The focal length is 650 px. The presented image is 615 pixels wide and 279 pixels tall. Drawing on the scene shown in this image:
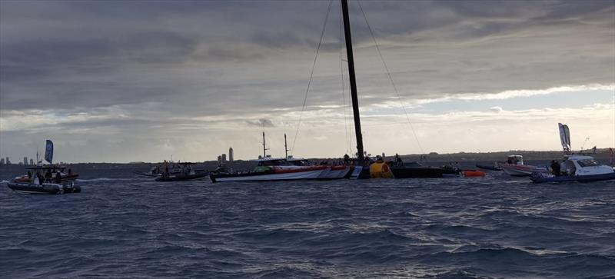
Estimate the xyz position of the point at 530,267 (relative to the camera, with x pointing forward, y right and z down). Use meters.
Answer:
(17.67, 6.06, 3.49)

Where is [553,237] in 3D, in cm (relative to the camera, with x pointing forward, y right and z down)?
(2320, 876, 348)

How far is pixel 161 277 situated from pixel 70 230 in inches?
563

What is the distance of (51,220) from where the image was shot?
36.8 m

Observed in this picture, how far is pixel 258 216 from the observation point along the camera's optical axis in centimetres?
3412

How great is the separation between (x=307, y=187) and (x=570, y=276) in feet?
154

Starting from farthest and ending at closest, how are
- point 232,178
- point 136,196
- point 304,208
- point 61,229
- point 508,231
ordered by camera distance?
point 232,178, point 136,196, point 304,208, point 61,229, point 508,231

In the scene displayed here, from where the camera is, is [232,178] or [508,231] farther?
[232,178]

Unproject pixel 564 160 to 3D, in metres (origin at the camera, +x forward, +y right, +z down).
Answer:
(55.19, 21.81, 1.76)

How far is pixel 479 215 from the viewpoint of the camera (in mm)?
31359

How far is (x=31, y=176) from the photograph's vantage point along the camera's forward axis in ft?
233

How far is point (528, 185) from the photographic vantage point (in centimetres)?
5750

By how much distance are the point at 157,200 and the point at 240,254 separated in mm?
31223

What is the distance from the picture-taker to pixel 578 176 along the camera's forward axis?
52438 millimetres

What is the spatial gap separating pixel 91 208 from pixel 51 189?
71.1 feet

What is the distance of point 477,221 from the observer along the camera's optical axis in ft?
94.3

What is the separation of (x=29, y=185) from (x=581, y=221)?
54.4 metres

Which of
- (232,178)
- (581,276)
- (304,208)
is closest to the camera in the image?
(581,276)

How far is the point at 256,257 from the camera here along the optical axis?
20750 mm

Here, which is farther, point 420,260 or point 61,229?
point 61,229

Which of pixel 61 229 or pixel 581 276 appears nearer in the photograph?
pixel 581 276

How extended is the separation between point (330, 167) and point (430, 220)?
42.6 meters

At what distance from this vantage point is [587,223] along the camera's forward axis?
2686 centimetres
